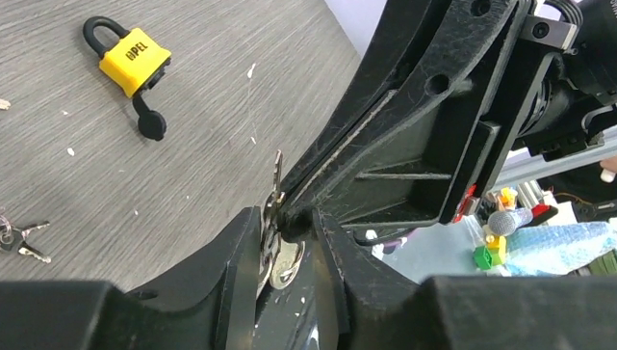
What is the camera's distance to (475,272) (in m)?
0.788

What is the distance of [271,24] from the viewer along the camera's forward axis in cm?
53.4

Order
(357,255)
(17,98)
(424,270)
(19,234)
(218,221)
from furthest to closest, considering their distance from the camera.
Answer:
(424,270), (218,221), (17,98), (19,234), (357,255)

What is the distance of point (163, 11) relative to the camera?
392 mm

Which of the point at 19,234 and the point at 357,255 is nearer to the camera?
the point at 357,255

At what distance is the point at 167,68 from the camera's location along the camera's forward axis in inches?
14.69

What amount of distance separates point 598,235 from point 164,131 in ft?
2.888

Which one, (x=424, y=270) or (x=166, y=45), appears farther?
(x=424, y=270)

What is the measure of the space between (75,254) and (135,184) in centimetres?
6.8

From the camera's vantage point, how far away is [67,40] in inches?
12.01

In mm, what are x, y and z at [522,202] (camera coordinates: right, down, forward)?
(634, 83, 1260)

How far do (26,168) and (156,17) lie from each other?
19.4 cm

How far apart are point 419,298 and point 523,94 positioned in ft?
0.532

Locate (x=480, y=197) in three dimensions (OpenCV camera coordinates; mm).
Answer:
(79, 10, 194)

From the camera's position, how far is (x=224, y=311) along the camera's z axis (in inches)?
2.85

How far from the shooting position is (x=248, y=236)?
112mm

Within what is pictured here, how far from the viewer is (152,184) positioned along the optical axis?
324mm

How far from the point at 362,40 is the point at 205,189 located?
0.477 m

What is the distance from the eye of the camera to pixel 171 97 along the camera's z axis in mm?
367

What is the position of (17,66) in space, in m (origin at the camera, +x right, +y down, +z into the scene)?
(-0.198, -0.074, 0.271)

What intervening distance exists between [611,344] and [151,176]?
328 millimetres

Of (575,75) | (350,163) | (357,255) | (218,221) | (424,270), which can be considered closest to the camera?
(357,255)
